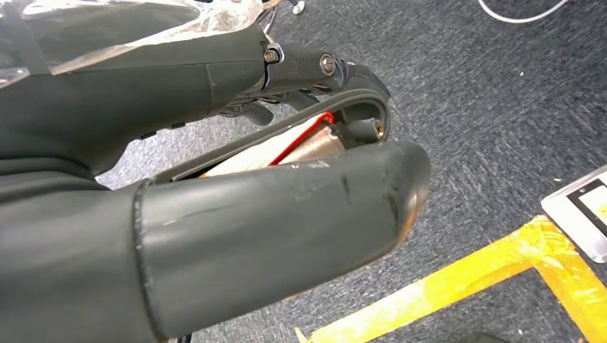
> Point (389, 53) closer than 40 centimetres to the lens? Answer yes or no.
No
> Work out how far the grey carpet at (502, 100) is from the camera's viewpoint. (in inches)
Roughly 23.5 inches.
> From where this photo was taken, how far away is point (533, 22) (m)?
Around 0.608 metres.
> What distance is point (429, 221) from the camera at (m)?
That's 0.602 metres.
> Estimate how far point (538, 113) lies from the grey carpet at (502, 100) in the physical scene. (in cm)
That's roughly 6.7 centimetres.
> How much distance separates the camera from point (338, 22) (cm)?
The camera is 90.9 centimetres from point (338, 22).
